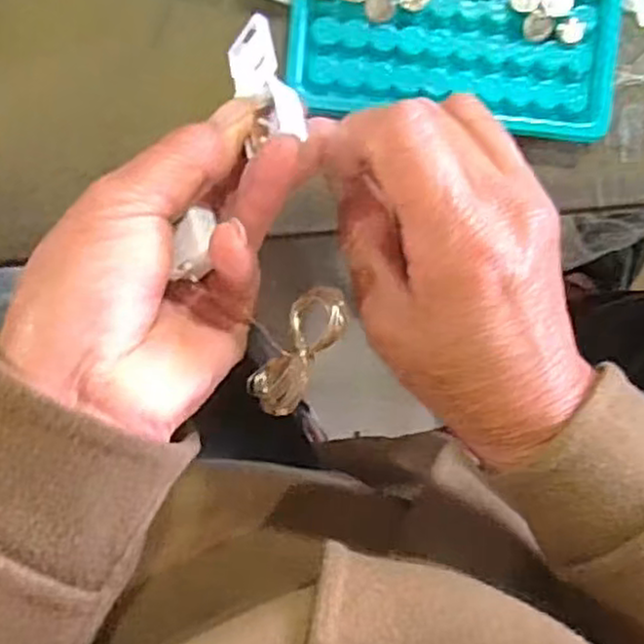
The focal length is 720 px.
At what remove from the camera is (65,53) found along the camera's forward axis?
0.305 m

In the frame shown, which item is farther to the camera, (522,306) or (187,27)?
(187,27)

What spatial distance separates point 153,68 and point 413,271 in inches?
6.27

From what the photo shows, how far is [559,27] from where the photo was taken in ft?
0.959

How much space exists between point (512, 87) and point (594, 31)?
0.127 feet

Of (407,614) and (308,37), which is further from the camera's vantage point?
(308,37)

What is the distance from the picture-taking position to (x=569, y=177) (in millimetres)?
305

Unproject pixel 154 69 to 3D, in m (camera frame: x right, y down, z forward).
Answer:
(-0.069, -0.104, 0.310)

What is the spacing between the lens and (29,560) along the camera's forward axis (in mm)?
216

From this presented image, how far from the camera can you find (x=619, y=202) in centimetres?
30.4

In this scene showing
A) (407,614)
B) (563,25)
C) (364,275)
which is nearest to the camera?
(407,614)

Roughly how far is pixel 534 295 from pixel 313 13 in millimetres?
148

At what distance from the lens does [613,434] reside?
0.805 feet

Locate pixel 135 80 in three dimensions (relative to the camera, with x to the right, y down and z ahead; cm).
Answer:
(-7.7, -10.0, 31.0)

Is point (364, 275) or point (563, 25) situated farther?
point (563, 25)

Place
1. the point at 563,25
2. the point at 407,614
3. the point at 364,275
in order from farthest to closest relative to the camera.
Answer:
the point at 563,25
the point at 364,275
the point at 407,614

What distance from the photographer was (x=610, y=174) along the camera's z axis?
0.303m

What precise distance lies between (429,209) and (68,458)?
0.127 m

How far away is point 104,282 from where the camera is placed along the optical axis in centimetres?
21.3

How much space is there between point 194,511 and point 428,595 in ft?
0.699

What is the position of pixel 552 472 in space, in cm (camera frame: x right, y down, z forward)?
(7.9, 5.1, 24.1)

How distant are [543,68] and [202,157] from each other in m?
0.150

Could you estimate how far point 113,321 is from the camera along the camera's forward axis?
0.217 metres
